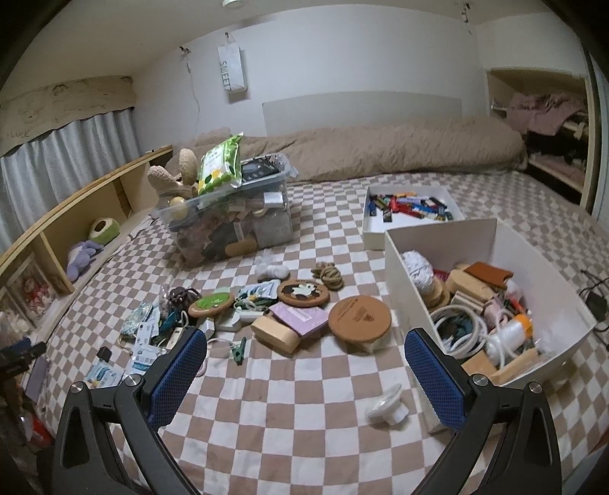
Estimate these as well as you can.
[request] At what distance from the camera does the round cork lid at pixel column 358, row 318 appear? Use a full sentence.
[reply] In this image, the depth of the round cork lid at pixel column 358, row 318 is roughly 34.1 cm.
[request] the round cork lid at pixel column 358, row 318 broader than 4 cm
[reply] yes
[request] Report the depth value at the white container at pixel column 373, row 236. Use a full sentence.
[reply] The distance from the camera to the white container at pixel column 373, row 236 comes out to 51.9 cm.
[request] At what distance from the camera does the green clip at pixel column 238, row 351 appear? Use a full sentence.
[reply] In camera coordinates, the green clip at pixel column 238, row 351 has a depth of 35.4 cm.
